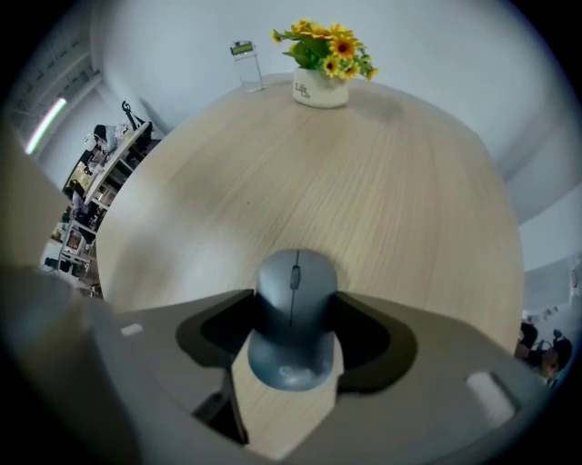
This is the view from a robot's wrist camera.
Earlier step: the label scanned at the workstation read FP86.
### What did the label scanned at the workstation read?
The label scanned at the workstation read FP86.

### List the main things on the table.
Computer mouse, potted yellow flowers, small clear container

### what is distance of the grey computer mouse near (x=293, y=310) to the camera
Round it. Spell it out.
three inches

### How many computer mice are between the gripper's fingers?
Just one

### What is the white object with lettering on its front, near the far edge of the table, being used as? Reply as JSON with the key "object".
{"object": "flower pot"}

